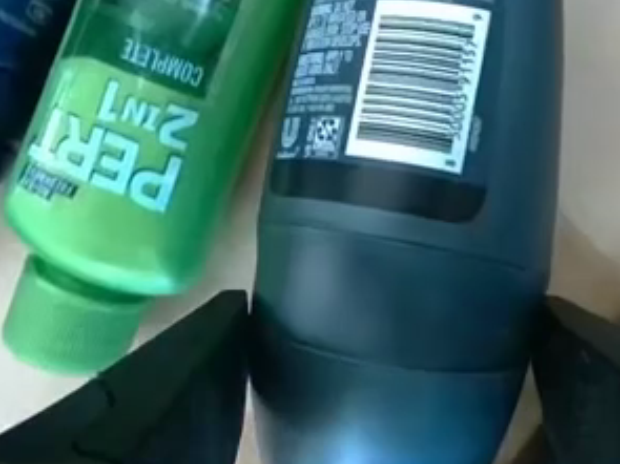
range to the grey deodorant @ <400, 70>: 8.9 cm.
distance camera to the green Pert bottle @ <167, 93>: 10.4 cm.
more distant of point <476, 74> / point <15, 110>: Point <15, 110>.
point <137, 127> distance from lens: 10.5 cm.
